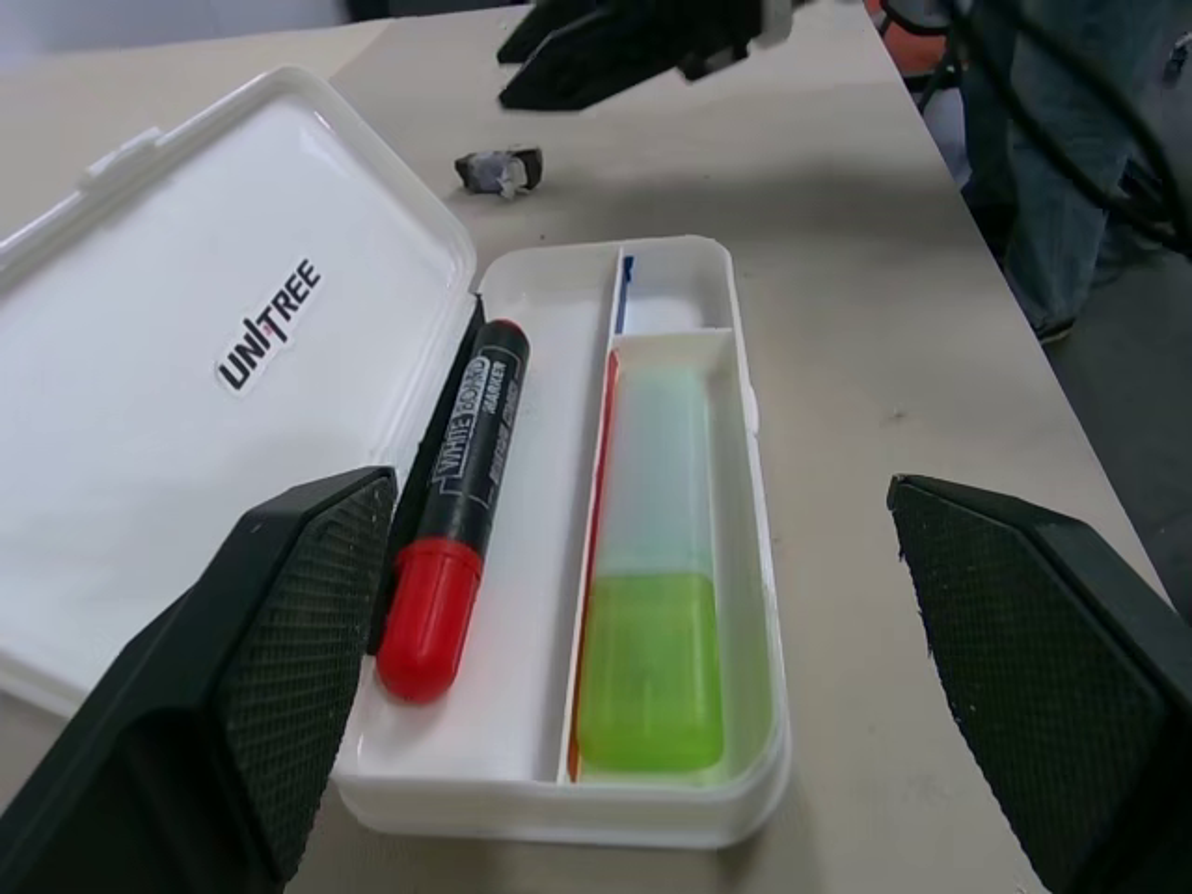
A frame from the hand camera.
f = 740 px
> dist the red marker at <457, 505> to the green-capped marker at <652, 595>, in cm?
4.8 cm
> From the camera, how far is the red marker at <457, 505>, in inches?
6.4 in
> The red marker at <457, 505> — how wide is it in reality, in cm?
1.5 cm
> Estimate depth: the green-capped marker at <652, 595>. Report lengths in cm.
14.9 cm
